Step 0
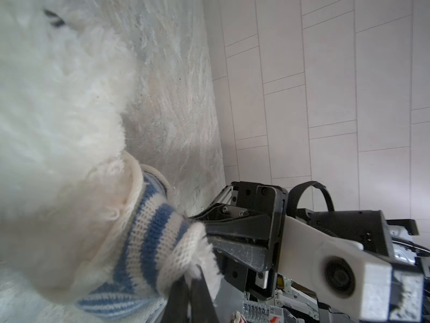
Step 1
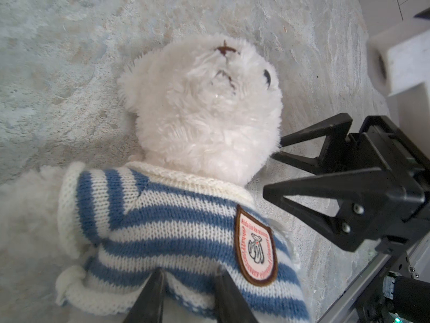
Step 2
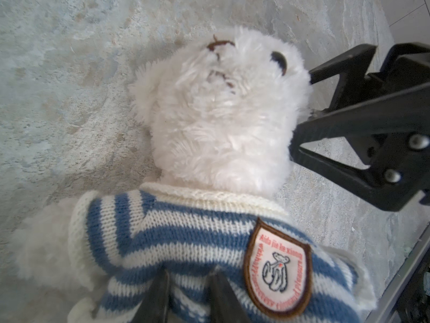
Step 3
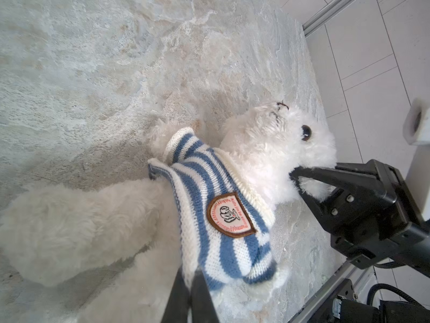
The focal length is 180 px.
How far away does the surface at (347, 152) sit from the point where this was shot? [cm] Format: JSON {"result_cm": 67.5}
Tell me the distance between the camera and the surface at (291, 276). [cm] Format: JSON {"result_cm": 34.5}
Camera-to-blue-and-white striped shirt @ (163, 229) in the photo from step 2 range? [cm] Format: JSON {"result_cm": 8.8}
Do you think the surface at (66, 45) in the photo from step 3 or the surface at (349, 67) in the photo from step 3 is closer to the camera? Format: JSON {"result": "surface at (66, 45) in the photo from step 3"}
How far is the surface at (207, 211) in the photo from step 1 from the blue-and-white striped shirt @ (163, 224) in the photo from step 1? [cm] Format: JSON {"result_cm": 2.5}
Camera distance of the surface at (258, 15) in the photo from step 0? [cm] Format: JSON {"result_cm": 69.1}
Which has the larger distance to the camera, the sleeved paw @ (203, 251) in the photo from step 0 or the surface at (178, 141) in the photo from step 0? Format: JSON {"result": "surface at (178, 141) in the photo from step 0"}
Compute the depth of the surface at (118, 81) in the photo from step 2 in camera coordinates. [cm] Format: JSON {"result_cm": 14.9}
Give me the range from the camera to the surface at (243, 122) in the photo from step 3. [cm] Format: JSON {"result_cm": 20.3}
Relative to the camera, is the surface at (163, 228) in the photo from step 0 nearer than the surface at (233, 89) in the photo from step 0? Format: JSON {"result": true}
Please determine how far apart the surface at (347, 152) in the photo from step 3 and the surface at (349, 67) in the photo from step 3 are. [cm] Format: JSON {"result_cm": 25.5}
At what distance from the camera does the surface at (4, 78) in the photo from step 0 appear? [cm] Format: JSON {"result_cm": 5.2}
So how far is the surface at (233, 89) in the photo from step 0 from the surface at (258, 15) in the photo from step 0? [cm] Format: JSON {"result_cm": 23.3}
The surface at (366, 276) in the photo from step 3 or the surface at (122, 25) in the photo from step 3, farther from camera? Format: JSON {"result": "surface at (366, 276) in the photo from step 3"}
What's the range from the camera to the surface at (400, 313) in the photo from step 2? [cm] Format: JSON {"result_cm": 29.6}
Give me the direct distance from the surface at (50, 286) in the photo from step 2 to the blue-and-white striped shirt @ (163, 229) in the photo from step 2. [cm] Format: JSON {"result_cm": 9.3}
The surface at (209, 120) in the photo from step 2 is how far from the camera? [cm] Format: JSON {"result_cm": 10.1}
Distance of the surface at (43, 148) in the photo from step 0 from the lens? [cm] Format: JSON {"result_cm": 6.2}
